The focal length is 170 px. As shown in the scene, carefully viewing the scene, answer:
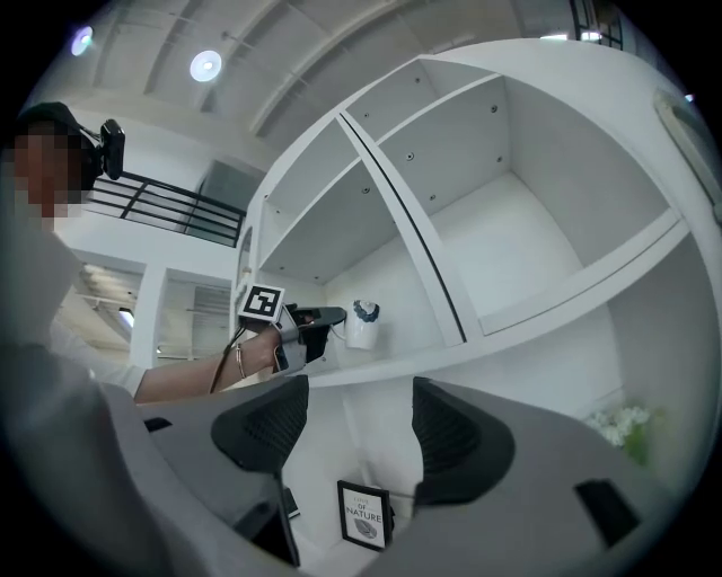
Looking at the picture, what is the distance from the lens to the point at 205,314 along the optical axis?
247.2 centimetres

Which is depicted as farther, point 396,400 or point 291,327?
point 396,400

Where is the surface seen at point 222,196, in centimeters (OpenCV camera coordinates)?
(-262.1, -175.5, 245.0)

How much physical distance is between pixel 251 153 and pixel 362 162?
4028 mm

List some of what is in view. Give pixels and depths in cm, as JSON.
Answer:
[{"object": "cup", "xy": [362, 326], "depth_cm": 32.3}]

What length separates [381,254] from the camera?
0.483 metres

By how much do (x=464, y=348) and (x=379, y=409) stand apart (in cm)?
39.5

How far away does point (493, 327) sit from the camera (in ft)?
0.366

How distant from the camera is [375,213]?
1.203 feet

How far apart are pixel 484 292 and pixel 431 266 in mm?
248

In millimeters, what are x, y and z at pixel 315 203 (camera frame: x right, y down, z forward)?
(-90, -169, 307)

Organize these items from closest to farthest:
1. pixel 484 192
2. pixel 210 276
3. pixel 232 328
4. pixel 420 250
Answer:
pixel 420 250
pixel 484 192
pixel 232 328
pixel 210 276

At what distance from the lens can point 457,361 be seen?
0.407 ft

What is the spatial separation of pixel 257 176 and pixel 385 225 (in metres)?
3.809

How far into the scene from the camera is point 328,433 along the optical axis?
0.380 m

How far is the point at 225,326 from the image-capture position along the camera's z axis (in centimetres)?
314.0

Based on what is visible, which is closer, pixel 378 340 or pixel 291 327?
pixel 291 327

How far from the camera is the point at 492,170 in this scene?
0.939ft
